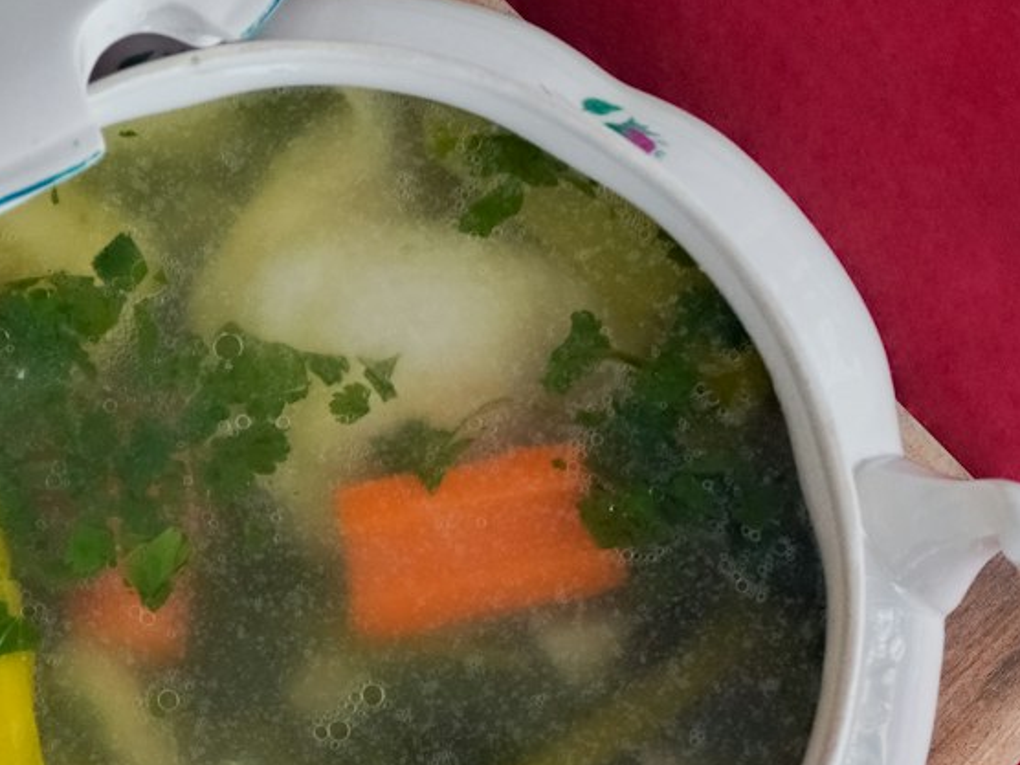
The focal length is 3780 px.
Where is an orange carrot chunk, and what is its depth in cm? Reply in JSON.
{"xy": [468, 543], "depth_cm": 72.1}
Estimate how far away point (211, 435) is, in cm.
72.0
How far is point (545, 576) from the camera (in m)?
0.721
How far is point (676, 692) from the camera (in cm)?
71.3
